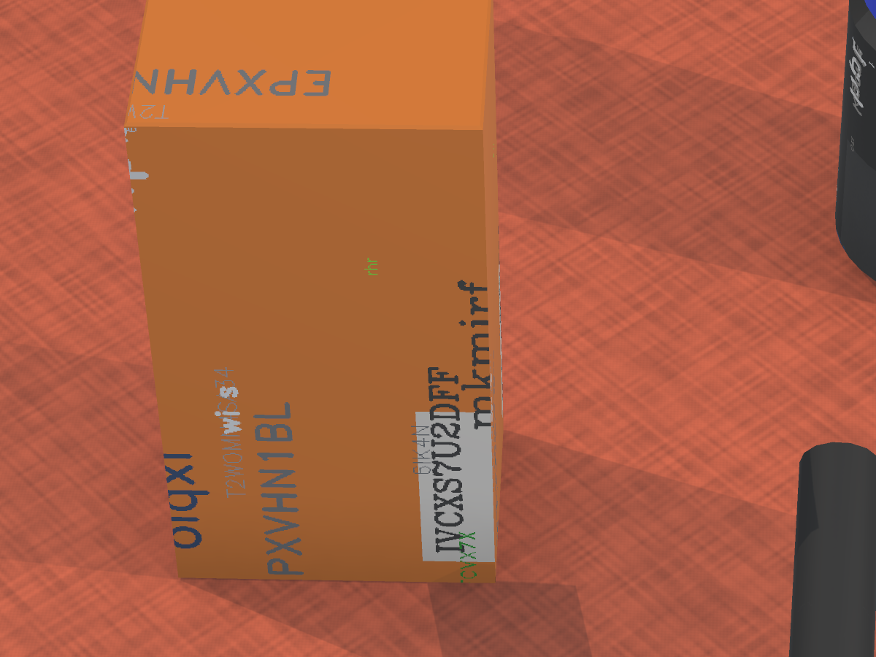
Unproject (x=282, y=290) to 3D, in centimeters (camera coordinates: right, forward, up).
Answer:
(-4.1, 92.4, 1.0)

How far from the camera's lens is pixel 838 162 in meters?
1.129

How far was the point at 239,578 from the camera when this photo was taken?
1004mm

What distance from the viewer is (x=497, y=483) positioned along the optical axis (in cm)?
100.5

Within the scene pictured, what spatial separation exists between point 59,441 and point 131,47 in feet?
0.615

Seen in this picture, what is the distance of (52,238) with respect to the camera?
3.654ft

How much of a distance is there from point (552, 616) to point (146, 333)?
6.79 inches

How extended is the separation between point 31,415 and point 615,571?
0.188 m

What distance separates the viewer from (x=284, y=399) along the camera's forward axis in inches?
37.49

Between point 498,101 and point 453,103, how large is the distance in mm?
269

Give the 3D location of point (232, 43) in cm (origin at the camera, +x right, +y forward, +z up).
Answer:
(-5.4, 90.9, 7.4)

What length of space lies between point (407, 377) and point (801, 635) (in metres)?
0.129

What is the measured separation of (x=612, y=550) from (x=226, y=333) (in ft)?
0.473

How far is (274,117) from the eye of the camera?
0.886 meters

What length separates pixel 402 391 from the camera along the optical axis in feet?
3.110

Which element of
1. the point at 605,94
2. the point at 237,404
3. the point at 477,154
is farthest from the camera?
the point at 605,94

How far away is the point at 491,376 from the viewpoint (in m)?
0.955

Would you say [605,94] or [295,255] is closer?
[295,255]

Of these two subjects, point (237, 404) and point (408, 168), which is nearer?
point (408, 168)

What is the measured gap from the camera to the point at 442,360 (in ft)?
3.080

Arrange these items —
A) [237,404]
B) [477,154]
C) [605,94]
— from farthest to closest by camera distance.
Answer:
[605,94], [237,404], [477,154]

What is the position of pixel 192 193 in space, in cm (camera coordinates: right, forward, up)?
(-6.4, 90.2, 3.5)

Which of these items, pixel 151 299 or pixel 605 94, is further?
pixel 605 94
